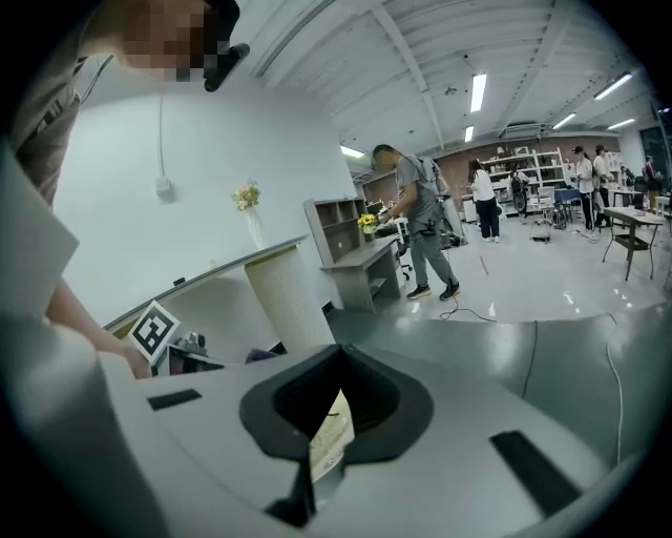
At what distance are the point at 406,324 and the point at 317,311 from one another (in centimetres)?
62.8

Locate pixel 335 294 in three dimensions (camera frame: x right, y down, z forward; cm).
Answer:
(-4.7, 27.3, 158.7)

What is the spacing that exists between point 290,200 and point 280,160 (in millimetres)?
375

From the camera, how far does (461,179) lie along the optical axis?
4.033 meters

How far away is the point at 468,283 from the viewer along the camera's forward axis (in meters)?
1.594

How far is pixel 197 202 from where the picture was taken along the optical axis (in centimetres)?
72.6

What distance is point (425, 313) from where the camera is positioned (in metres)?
1.423

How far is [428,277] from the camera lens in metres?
2.048

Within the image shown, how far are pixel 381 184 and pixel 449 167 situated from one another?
2.427 m

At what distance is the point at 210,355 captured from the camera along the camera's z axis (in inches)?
28.91

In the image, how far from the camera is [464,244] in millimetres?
2755

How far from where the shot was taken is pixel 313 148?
4.739 feet

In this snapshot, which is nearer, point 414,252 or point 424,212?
point 424,212

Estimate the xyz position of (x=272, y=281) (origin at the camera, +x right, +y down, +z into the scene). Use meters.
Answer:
(-0.292, 0.057, 0.653)

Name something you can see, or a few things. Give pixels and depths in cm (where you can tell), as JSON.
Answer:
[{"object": "yellow seat", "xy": [332, 432]}, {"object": "person", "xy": [421, 221], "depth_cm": 129.8}]

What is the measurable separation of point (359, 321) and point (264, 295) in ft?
2.600

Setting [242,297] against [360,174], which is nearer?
[242,297]

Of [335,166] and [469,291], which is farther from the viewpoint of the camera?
[335,166]
